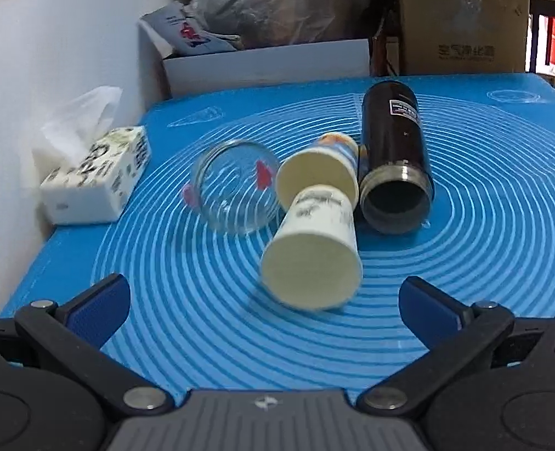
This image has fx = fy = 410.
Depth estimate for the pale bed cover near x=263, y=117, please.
Pale bed cover not found
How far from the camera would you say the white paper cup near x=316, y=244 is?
Around 26.7 cm
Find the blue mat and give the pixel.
x=511, y=240
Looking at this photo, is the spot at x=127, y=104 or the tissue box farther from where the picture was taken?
The spot at x=127, y=104
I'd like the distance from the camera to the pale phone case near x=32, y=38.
Not in frame
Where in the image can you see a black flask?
x=394, y=157
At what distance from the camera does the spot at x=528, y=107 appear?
Around 49.8 cm
